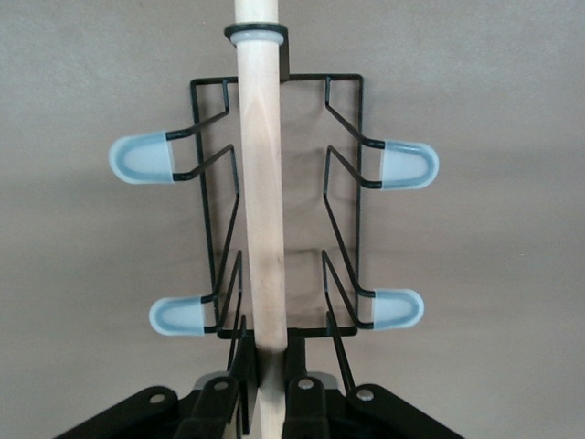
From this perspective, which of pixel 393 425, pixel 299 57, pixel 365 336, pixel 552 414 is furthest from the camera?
pixel 552 414

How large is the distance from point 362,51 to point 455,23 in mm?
70

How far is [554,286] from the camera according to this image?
324mm

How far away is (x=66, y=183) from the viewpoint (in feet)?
0.957

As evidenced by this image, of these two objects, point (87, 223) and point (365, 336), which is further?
point (365, 336)

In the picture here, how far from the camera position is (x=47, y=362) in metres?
0.346

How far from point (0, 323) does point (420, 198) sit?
40.2 centimetres

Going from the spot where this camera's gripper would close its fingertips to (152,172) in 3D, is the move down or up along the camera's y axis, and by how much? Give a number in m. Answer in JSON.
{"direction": "up", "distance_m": 0.082}

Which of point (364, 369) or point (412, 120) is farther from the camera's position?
point (364, 369)

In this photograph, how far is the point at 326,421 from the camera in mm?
93

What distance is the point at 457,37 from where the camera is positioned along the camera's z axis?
0.854ft

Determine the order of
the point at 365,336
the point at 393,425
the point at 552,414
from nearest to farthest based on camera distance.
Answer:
1. the point at 393,425
2. the point at 365,336
3. the point at 552,414

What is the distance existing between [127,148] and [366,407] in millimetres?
121

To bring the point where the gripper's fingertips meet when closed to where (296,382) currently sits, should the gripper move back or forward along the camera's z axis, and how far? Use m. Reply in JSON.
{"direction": "back", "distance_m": 0.046}

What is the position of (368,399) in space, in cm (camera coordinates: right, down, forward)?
(2.2, 5.3, 10.7)

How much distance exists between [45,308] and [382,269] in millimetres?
314

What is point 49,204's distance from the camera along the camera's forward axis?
0.974ft

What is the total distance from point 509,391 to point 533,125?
26.5cm

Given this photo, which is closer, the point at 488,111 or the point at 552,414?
the point at 488,111

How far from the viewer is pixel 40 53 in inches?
10.30

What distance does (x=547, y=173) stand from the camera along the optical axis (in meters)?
0.292

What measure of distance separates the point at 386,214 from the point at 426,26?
0.475 ft

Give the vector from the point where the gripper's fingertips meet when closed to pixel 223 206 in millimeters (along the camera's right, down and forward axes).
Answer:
(-50, -77, 134)

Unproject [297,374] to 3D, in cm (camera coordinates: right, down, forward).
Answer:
(0.1, 5.5, 12.8)

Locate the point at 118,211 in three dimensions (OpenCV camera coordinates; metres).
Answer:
(-0.150, -0.010, 0.299)

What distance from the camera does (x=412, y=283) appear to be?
12.67 inches

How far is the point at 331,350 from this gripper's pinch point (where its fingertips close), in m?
0.194
